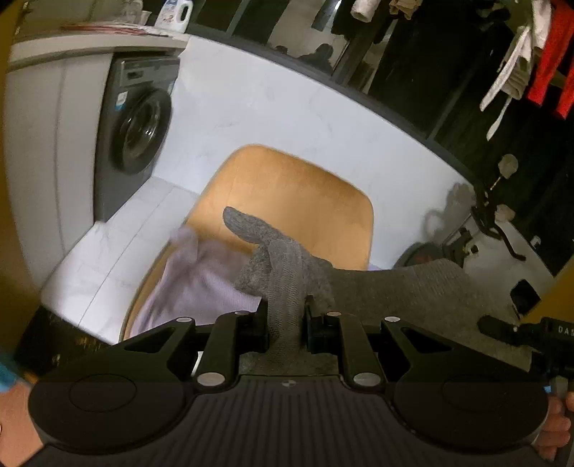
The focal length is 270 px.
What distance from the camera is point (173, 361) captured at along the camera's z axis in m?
0.067

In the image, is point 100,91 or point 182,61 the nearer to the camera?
point 100,91

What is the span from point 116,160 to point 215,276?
953 millimetres

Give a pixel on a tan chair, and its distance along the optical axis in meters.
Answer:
[287,193], 0.597 meters

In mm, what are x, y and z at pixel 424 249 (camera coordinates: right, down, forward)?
(895, 80, 1598)

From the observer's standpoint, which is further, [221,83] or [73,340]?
[221,83]

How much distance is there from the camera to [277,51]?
3.900ft

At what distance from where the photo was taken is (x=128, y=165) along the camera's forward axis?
3.593 feet

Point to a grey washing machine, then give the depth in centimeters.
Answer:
(139, 133), 111.5 centimeters

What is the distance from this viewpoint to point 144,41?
2.413 ft

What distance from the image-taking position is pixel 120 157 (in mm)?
993

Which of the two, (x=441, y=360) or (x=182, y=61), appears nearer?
(x=441, y=360)

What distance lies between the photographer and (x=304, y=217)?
2.024 feet

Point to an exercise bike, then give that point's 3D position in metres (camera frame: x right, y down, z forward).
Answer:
[483,219], at (1.104, -0.098, 1.212)

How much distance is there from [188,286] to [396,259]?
5.946 ft

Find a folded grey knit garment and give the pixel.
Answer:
(402, 287)

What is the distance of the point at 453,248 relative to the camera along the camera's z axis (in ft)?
4.652

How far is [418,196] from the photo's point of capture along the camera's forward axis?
162.0 cm

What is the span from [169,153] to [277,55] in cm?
87.3

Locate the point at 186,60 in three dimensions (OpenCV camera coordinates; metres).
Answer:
(-0.562, -0.970, 1.159)

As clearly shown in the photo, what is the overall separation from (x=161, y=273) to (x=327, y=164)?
1.309 m
